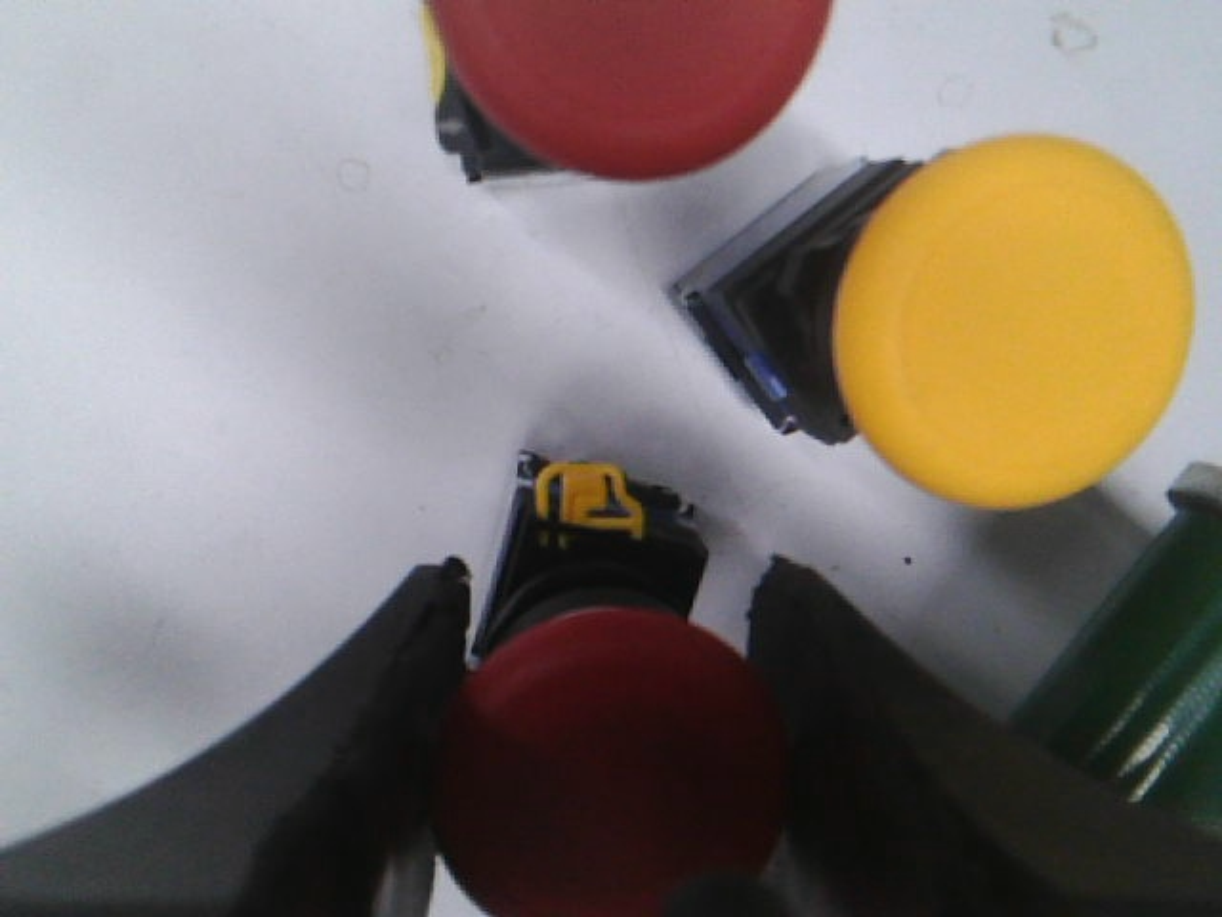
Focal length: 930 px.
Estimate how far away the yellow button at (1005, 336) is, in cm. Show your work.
Real span: about 3.8 cm
Endpoints: (930, 487), (1099, 149)
Span in pixels = sqrt((1099 - 930)^2 + (487 - 149)^2) = 378 px
Distance from the camera = focal length * real span / span in pixels = 930 * 3.8 / 378 = 9.3 cm
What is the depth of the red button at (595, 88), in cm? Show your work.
Real span: about 3.1 cm
Endpoints: (466, 88), (795, 88)
Span in pixels = 795 - 466 = 329 px
Distance from the camera = focal length * real span / span in pixels = 930 * 3.1 / 329 = 8.8 cm
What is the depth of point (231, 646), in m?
0.168
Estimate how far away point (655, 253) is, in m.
0.166
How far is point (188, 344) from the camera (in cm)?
15.8
